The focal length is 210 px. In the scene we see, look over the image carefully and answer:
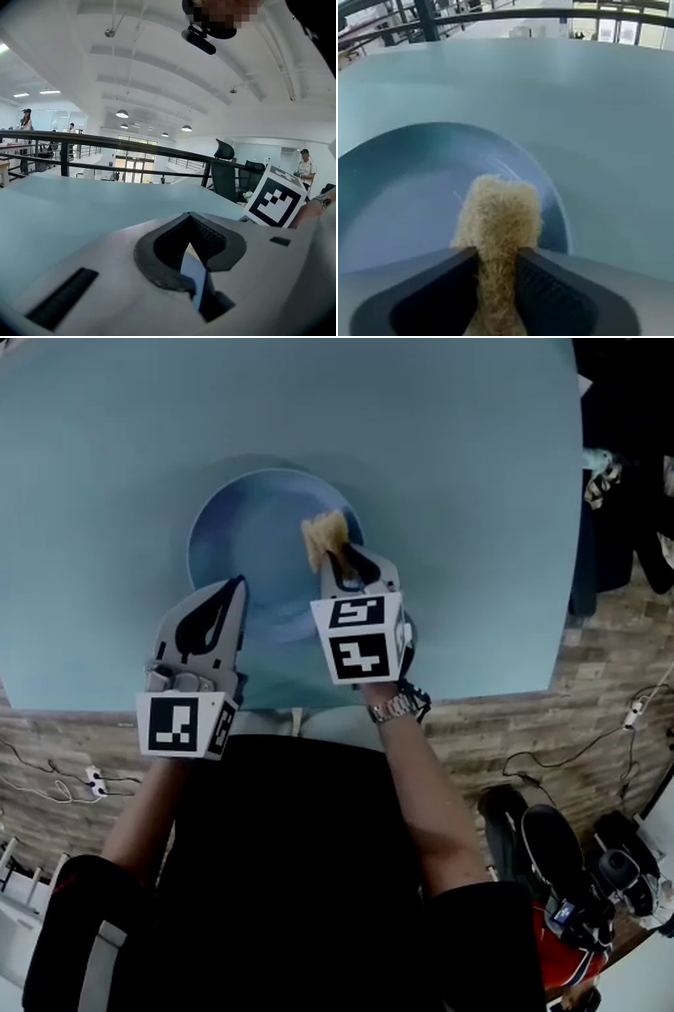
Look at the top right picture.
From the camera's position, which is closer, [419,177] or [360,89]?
[419,177]

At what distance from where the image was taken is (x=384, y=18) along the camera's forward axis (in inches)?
70.41

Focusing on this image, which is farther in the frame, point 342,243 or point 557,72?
point 557,72

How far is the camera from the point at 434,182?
0.205 m

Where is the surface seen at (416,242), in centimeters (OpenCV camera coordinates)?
(-7.6, 6.5, 16.6)

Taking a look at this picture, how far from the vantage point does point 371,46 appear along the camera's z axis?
2.648 metres

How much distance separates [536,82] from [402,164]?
23.9 centimetres

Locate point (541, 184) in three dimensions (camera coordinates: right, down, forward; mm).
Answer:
(27, 12, 156)

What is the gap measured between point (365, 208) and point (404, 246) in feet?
0.229

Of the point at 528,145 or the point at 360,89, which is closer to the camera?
the point at 528,145

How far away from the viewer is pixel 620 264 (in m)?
0.137

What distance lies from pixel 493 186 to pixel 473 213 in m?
0.018

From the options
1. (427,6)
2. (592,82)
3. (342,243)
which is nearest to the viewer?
(342,243)

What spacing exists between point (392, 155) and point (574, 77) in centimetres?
30.3

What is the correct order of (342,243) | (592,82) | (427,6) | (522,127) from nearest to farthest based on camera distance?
(342,243), (522,127), (592,82), (427,6)

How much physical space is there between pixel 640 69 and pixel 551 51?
188mm

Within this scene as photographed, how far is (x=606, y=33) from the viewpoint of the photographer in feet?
20.590

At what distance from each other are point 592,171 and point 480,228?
135 millimetres

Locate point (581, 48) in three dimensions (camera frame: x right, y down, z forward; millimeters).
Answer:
(177, -269, 410)

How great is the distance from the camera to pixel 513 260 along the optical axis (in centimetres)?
10.3

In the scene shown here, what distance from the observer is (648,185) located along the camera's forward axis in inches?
6.93

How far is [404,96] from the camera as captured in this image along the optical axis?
0.343 meters

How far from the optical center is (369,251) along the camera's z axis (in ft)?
0.539
